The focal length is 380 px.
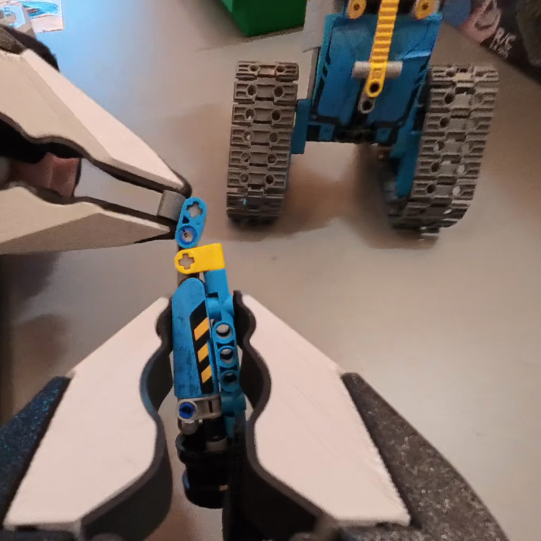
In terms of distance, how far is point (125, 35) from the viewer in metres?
0.45

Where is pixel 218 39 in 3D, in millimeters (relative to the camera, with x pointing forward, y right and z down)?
(457, -60, -240)

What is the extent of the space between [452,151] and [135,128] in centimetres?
25.1

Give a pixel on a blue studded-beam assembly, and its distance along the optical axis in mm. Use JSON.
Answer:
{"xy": [201, 356], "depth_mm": 116}

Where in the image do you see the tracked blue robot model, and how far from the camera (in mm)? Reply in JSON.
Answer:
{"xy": [372, 79], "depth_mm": 235}

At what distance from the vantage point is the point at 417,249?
29.4 centimetres

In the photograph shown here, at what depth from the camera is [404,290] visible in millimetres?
270

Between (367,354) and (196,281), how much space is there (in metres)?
0.15

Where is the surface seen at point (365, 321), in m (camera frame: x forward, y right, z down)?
(0.252, 0.059, 0.034)

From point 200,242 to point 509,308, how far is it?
8.14 inches

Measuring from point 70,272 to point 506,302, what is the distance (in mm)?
289

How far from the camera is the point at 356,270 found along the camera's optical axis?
0.28m

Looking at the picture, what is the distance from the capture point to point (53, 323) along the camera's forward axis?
227mm

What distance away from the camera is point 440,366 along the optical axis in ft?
0.78

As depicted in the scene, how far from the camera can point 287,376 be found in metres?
0.09

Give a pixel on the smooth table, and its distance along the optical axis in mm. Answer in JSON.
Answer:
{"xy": [447, 376], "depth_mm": 234}

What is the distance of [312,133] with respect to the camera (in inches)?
10.90
